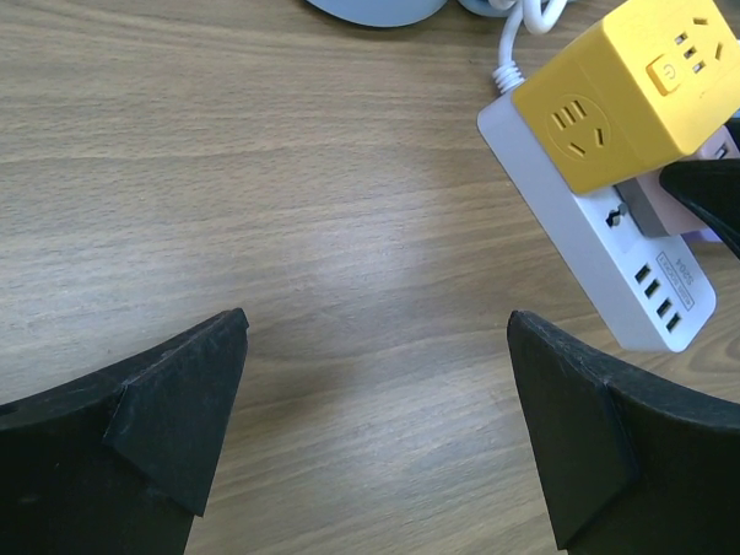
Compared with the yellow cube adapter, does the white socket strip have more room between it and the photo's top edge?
yes
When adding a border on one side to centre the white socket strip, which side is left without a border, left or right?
left
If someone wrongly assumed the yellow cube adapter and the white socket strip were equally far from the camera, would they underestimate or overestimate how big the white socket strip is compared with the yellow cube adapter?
underestimate
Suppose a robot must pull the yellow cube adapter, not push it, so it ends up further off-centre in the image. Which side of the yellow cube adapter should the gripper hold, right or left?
right
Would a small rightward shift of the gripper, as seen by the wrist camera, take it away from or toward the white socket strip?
toward
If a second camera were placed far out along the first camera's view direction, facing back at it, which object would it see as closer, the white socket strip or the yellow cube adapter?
the white socket strip
